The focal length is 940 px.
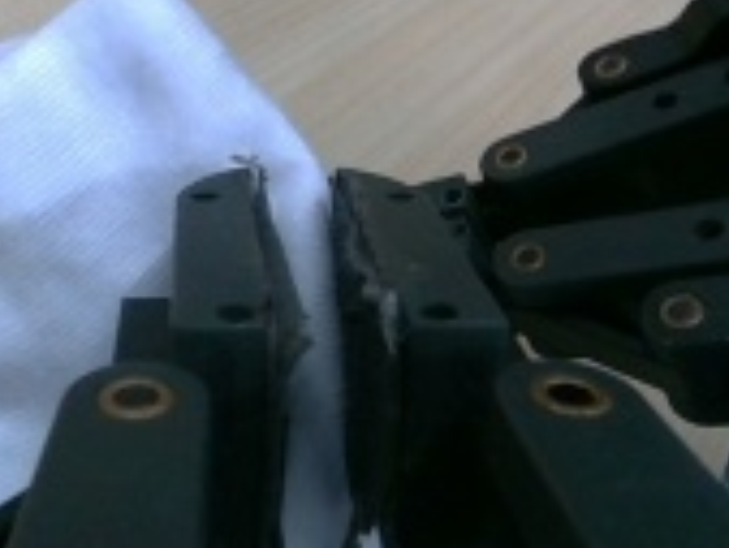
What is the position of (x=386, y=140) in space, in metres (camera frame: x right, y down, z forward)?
(0.004, -0.031, 0.215)

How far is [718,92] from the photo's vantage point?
0.14 metres

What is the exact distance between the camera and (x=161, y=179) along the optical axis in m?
0.10

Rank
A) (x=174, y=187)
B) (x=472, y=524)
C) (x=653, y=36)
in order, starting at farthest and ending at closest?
(x=653, y=36)
(x=174, y=187)
(x=472, y=524)

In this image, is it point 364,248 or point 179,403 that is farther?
point 364,248

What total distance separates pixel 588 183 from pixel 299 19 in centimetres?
9.2

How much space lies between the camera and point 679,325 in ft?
0.40

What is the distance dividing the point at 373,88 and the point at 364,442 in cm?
14.5

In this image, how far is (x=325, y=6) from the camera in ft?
0.72

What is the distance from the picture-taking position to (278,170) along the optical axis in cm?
10.8

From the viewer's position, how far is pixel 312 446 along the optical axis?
0.09 metres

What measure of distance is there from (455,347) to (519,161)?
0.08 meters

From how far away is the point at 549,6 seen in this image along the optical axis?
0.29 metres

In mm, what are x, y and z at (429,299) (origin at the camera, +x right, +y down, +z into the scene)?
(5, 2, 80)

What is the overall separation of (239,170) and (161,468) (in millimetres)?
51

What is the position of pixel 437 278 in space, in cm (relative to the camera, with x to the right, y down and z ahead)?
(0.6, 0.0, 8.4)

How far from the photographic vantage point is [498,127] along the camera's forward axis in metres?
0.25

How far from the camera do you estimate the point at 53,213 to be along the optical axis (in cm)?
9.6

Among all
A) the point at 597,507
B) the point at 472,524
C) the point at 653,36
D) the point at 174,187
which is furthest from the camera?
the point at 653,36

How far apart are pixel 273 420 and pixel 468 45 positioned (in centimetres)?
19.0

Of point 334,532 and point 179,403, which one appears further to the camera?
point 334,532

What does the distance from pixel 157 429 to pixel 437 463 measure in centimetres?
2.6

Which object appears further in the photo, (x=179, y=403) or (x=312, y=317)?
(x=312, y=317)
